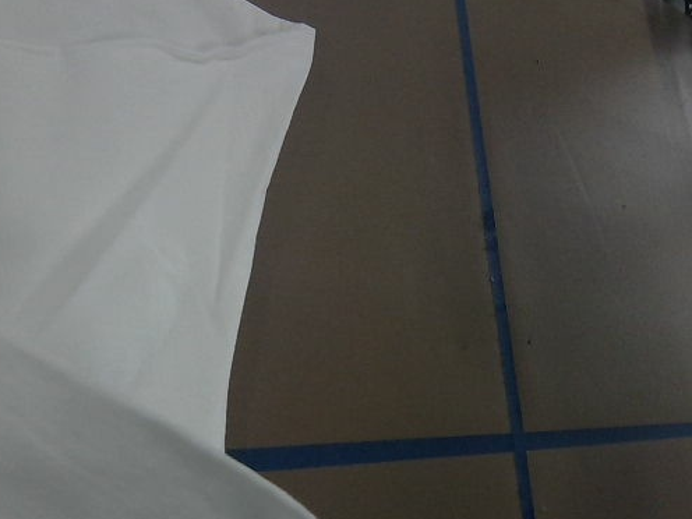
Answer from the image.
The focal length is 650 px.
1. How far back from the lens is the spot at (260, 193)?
0.298 meters
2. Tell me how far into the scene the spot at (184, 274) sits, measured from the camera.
0.262 meters
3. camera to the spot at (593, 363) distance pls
0.424 meters
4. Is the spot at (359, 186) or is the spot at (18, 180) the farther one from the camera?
The spot at (359, 186)
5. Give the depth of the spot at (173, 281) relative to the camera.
0.259 meters
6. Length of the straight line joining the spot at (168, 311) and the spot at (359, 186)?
0.134 meters
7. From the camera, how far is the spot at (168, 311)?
0.253 meters
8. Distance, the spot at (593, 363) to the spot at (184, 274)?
0.284 meters
